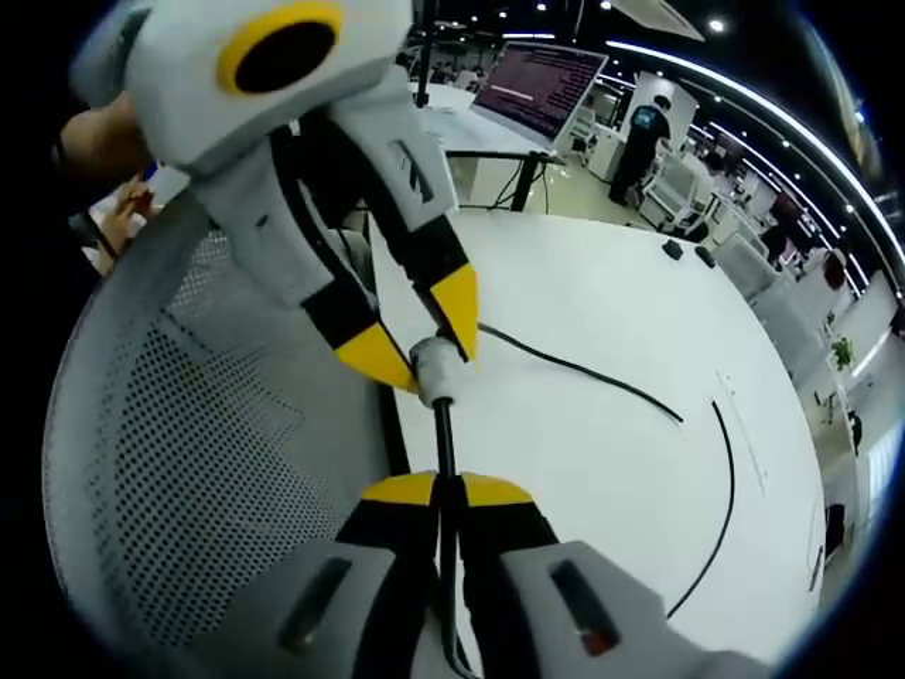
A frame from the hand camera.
- Does the gland measure less than 0.01 meters from side to side? Write 1 for yes and 0 for no.
- 0
